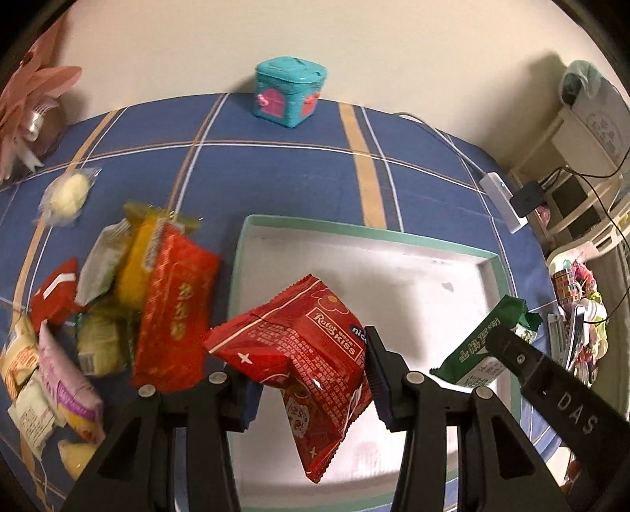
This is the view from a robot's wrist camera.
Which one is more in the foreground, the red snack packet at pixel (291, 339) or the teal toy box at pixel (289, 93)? the red snack packet
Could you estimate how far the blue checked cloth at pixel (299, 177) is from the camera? around 250 millimetres
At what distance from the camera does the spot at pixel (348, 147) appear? around 290 millimetres
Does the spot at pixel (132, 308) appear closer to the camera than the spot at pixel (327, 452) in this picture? no
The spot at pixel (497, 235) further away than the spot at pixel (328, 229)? yes
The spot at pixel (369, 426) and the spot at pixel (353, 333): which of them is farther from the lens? the spot at pixel (369, 426)
